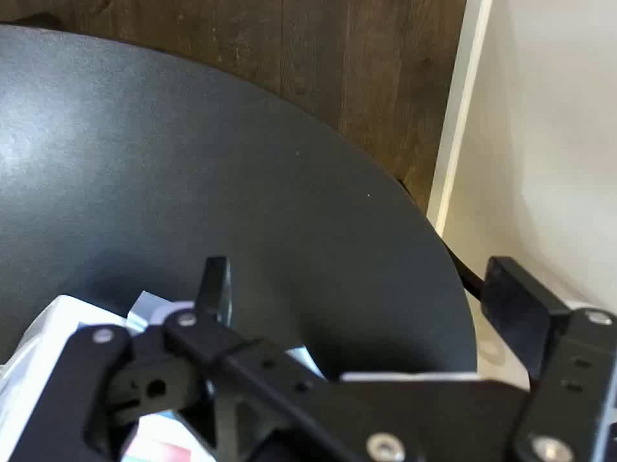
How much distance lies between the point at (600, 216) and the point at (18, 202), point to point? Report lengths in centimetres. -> I get 79 cm.
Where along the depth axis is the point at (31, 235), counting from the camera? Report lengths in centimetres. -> Close to 42 cm.
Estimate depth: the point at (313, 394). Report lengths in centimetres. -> I'd estimate 8 cm.
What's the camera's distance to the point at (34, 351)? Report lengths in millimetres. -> Roughly 395 mm.
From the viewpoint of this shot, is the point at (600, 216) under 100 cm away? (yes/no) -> Yes.
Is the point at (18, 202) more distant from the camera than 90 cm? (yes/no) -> No.
